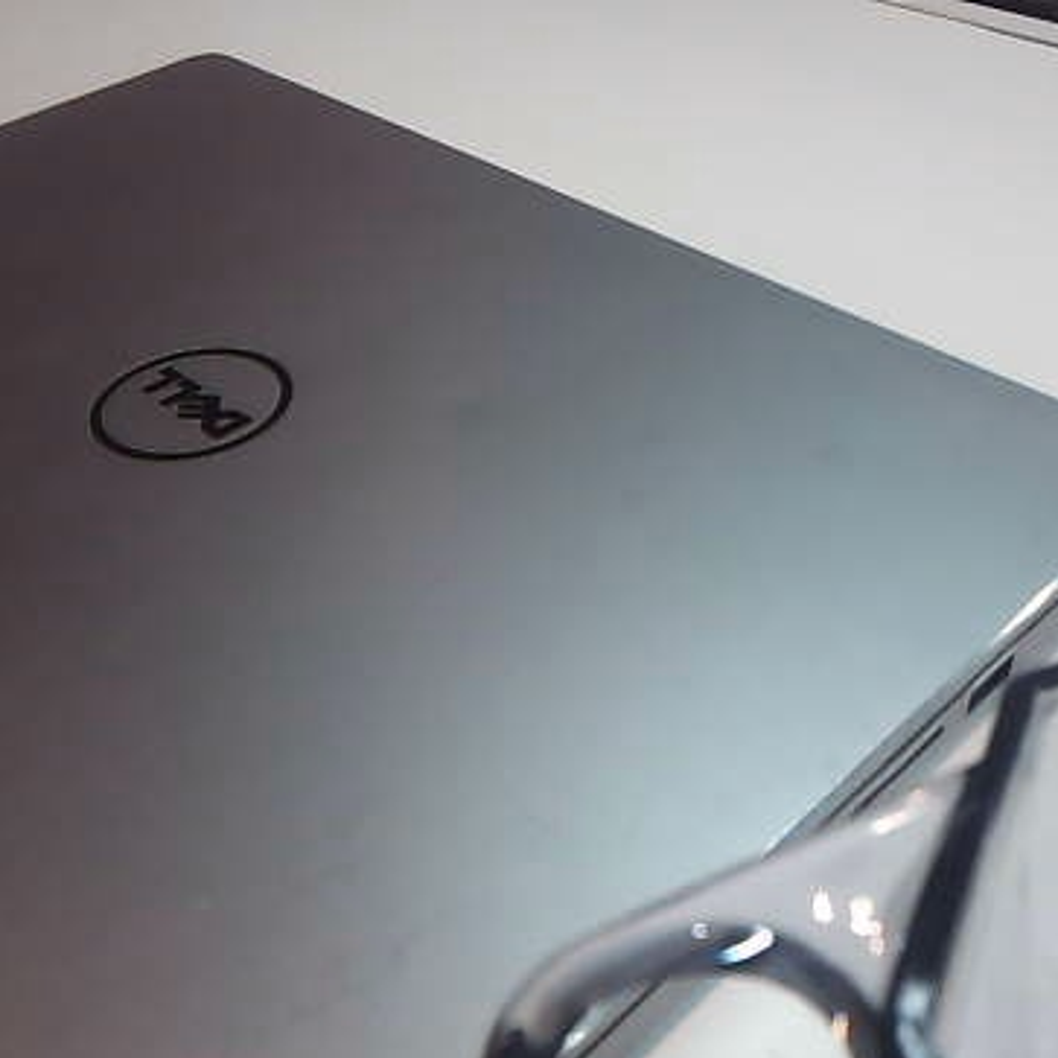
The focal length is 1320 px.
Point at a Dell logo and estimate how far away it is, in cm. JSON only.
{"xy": [193, 400], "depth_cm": 26.0}
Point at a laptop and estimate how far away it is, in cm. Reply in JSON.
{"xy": [304, 566], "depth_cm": 22.6}
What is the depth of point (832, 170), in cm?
35.7
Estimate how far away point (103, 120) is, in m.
0.351
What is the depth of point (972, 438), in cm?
24.1
